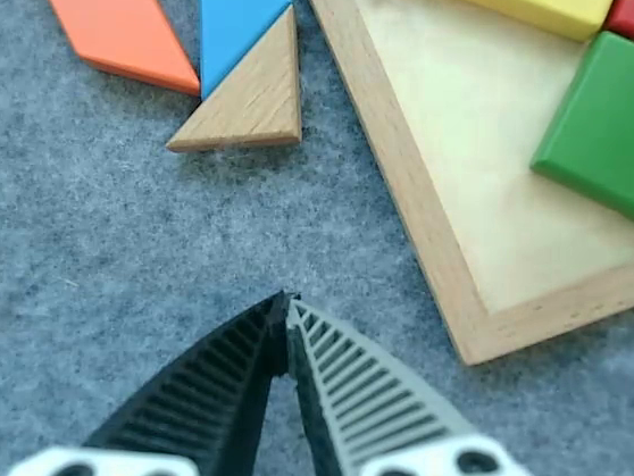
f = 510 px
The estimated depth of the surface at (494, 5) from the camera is 13 cm.
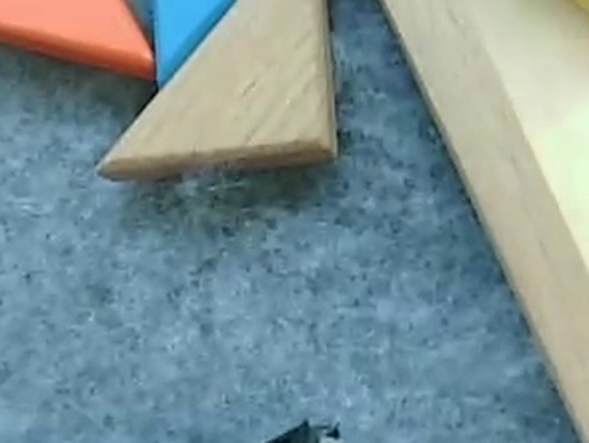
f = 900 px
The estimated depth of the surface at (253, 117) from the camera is 13 cm.
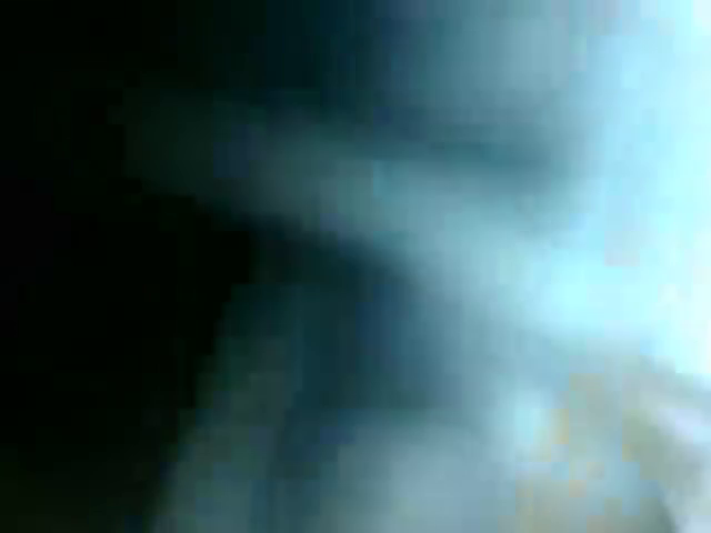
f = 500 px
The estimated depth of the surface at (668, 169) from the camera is 17 cm.
